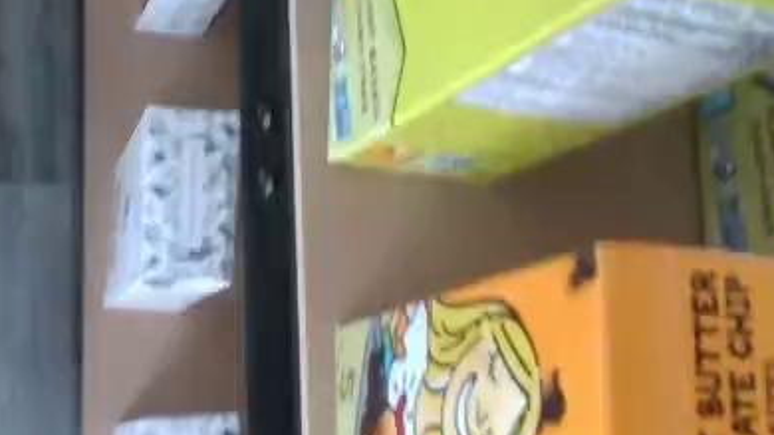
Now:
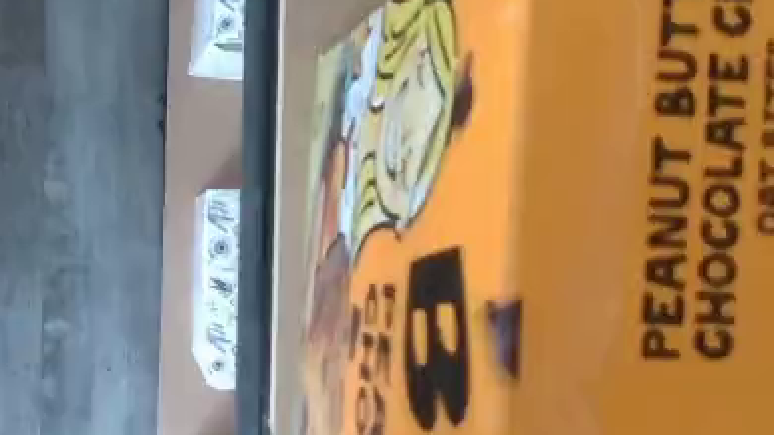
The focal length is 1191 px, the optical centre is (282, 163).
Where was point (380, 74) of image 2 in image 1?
[435, 361]
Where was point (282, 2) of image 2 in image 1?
[305, 284]
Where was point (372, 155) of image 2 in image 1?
[437, 428]
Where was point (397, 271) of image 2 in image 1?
out of view
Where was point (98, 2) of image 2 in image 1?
[10, 239]
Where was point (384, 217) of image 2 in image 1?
out of view
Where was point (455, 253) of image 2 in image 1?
out of view
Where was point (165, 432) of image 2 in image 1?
out of view
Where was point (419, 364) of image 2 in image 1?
out of view
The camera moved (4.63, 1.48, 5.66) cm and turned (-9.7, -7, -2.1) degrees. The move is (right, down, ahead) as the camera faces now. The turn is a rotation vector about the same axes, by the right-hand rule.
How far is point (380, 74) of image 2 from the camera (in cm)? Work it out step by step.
Match in image 1: (435, 361)
Lens distortion: small
Without the rotation = (435, 361) rotated by (9.7, 7, 2.1) degrees = (579, 168)
Parallax in x = 579 − 380 = 199 px
Pixels from centre = 579 − 282 = 297 px
Depth = (focal length × move right − pixels from centre × move ahead) / parallax = (1191 × 4.63 − 297 × 5.66) / 199 = (5514.33 − 1681.02) / 199 = 3833.31 / 199 = 19.3 cm
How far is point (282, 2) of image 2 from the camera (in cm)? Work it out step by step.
Match in image 1: (305, 284)
Lens distortion: small
Without the rotation = (305, 284) rotated by (9.7, 7, 2.1) degrees = (451, 85)
Parallax in x = 451 − 282 = 169 px
Pixels from centre = 451 − 282 = 169 px
Depth = (focal length × move right − pixels from centre × move ahead) / parallax = (1191 × 4.63 − 169 × 5.66) / 169 = (5514.33 − 956.54) / 169 = 4557.79 / 169 = 27.0 cm
